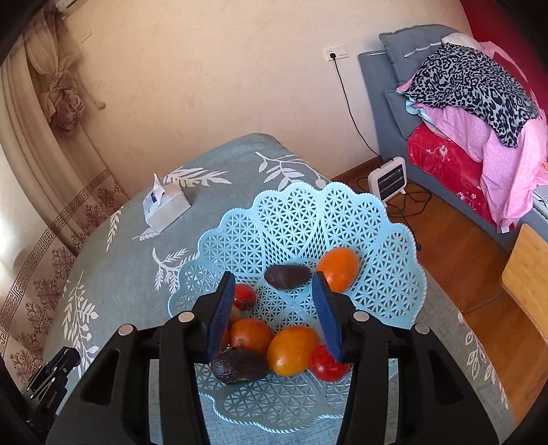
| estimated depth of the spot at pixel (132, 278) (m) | 0.319 |
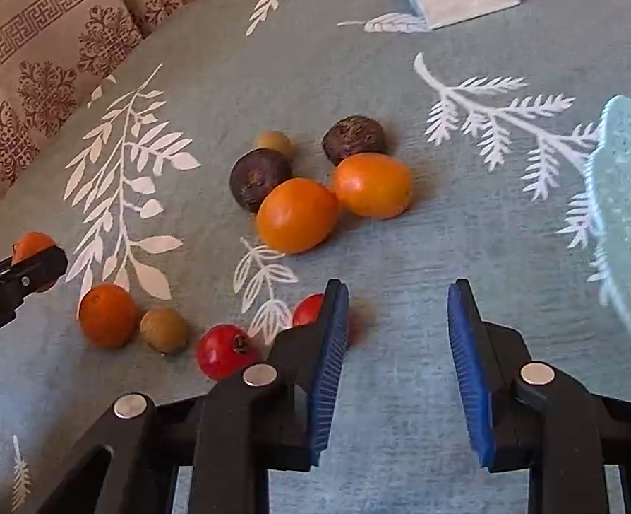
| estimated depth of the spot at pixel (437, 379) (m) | 0.169 |
